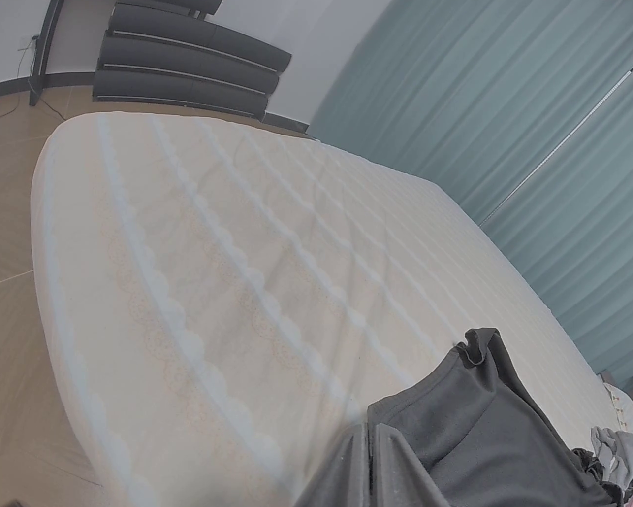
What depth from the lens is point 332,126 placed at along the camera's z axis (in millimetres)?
2100

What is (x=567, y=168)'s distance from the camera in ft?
3.26

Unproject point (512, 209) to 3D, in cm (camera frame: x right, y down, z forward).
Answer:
(114.5, -31.3, 125.1)

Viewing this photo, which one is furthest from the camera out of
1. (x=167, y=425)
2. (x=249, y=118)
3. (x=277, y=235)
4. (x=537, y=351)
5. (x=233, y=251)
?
(x=249, y=118)

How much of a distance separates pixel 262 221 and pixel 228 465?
23.9 centimetres

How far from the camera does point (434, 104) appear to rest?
4.906ft

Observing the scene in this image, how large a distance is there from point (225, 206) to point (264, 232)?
53 mm

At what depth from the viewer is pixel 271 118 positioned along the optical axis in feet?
6.76

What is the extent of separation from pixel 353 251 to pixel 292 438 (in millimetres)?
246

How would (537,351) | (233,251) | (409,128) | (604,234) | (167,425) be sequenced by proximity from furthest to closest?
(409,128), (604,234), (537,351), (233,251), (167,425)

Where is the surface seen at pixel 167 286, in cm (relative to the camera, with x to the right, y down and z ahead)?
(-11.6, 2.1, 18.8)

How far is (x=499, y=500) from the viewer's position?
131 mm

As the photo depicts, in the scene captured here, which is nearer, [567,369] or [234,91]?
[567,369]

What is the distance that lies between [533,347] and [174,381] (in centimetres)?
70.3

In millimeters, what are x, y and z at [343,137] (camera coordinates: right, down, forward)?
(194, -950, 2041)

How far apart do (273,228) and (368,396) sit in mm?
206

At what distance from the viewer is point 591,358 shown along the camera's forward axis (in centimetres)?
91.3

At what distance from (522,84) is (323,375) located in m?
1.87

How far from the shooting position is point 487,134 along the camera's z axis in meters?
1.30

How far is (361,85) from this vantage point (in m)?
1.85

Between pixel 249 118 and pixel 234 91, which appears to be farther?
pixel 249 118

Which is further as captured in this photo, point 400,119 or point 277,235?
point 400,119

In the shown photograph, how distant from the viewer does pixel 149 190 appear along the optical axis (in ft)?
0.82
